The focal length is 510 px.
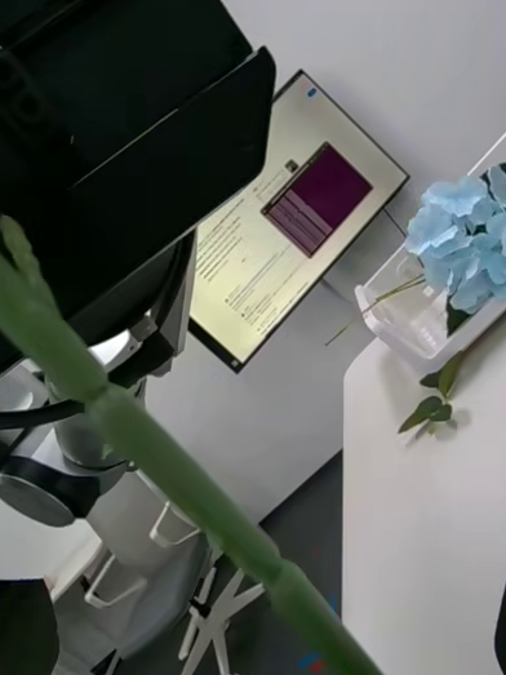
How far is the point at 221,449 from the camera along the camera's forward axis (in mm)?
2848

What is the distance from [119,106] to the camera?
0.326ft

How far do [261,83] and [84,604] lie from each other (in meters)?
3.492

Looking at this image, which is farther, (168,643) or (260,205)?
(168,643)

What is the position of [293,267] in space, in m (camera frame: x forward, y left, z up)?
(2.044, -0.164, 0.281)

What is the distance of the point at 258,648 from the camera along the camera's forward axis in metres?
2.068

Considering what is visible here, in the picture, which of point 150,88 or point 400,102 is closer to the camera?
point 150,88

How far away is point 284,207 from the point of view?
80.88 inches

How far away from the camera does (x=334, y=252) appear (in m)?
2.065

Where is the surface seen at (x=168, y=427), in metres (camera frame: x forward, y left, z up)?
(2.838, 0.470, -0.504)

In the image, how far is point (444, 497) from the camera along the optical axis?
47.7cm

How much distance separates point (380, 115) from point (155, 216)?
228.9 cm

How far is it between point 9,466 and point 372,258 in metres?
2.097

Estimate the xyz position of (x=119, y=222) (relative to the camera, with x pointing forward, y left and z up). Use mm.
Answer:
(100, 26, 22)

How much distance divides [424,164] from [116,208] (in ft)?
7.594

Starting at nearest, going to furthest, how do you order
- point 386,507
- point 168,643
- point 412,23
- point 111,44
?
point 111,44 → point 386,507 → point 412,23 → point 168,643

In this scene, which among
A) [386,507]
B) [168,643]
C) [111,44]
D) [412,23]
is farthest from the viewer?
[168,643]

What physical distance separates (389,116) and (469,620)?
2142 millimetres

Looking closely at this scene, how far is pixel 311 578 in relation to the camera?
2115 millimetres

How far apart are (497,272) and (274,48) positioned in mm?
1891

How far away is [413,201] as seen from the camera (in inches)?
87.38

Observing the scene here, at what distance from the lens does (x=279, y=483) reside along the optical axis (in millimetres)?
2891
